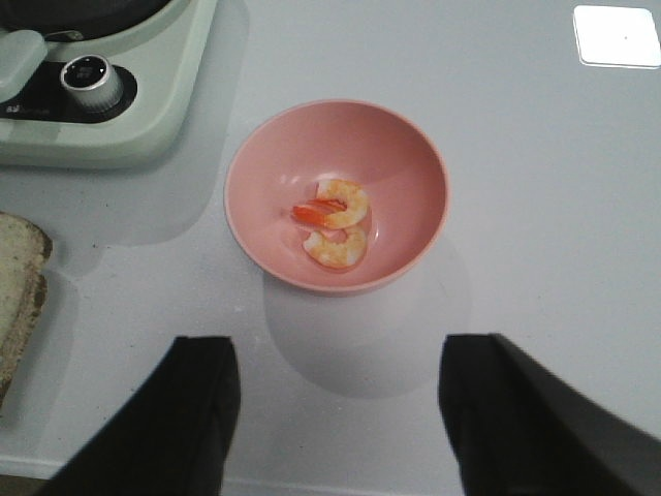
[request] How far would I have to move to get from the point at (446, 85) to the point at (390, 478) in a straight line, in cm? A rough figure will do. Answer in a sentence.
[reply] The distance of the point at (446, 85) from the point at (390, 478) is about 29 centimeters.
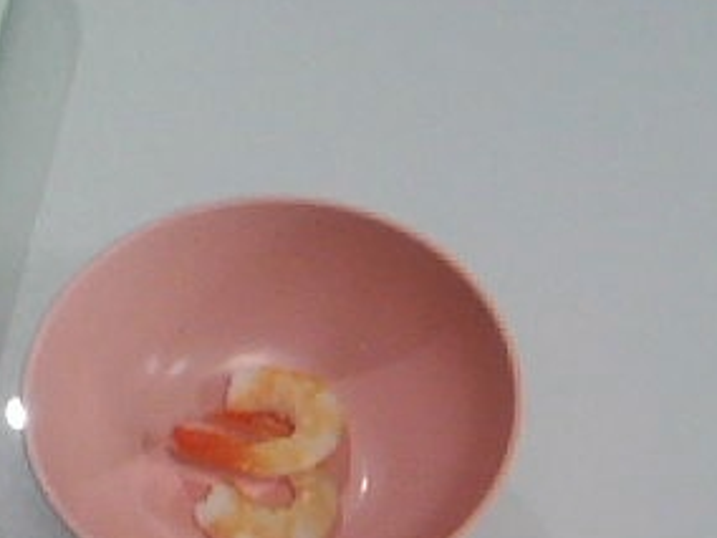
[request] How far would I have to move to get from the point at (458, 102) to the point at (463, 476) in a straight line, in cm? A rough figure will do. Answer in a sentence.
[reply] The distance of the point at (458, 102) from the point at (463, 476) is about 19 centimeters.
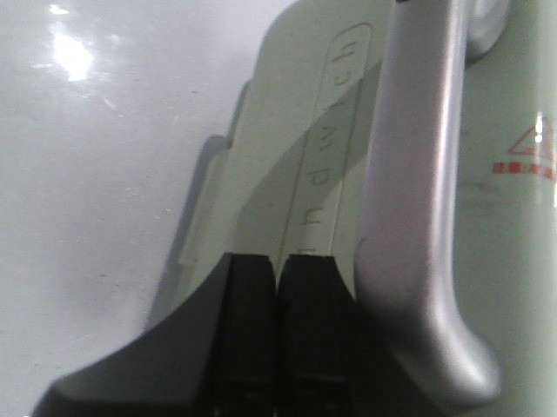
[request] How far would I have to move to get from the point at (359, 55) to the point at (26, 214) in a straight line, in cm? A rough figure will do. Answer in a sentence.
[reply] The distance of the point at (359, 55) from the point at (26, 214) is about 22 centimeters.
